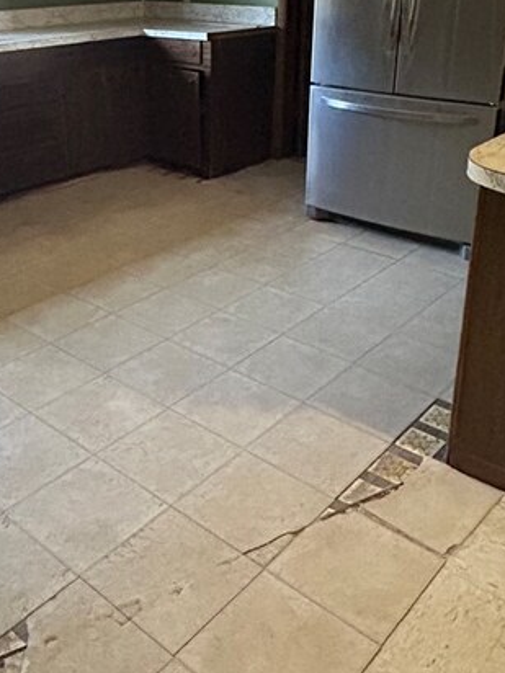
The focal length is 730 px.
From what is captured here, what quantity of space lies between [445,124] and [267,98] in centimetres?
167

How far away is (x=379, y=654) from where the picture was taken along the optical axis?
1660 millimetres

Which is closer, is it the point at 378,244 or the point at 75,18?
the point at 378,244

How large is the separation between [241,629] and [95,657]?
308 millimetres

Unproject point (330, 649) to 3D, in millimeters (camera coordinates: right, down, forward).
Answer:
(154, 627, 1663)

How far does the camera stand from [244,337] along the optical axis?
9.05 ft

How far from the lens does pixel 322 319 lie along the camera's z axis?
9.50 feet

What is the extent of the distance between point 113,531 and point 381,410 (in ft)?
3.03

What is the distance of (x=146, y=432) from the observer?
88.6 inches

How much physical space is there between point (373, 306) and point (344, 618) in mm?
1499

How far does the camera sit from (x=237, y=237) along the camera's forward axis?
3620mm

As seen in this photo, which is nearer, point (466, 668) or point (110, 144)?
point (466, 668)

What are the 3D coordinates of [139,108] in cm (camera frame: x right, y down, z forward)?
(-72, -147, 448)

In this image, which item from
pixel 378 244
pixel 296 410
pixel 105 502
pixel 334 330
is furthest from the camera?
pixel 378 244

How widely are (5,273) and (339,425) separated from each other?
172 centimetres

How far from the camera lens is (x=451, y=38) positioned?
10.1ft

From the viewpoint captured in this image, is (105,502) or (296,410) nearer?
(105,502)

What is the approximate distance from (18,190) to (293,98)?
1906 millimetres

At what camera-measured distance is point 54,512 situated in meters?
1.96

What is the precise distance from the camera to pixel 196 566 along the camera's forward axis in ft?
6.01

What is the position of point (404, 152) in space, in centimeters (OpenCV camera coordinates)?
(72, -88, 342)

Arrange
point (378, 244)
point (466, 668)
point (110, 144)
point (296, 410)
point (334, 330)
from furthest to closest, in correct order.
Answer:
1. point (110, 144)
2. point (378, 244)
3. point (334, 330)
4. point (296, 410)
5. point (466, 668)

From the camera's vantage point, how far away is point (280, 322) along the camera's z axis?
286 centimetres
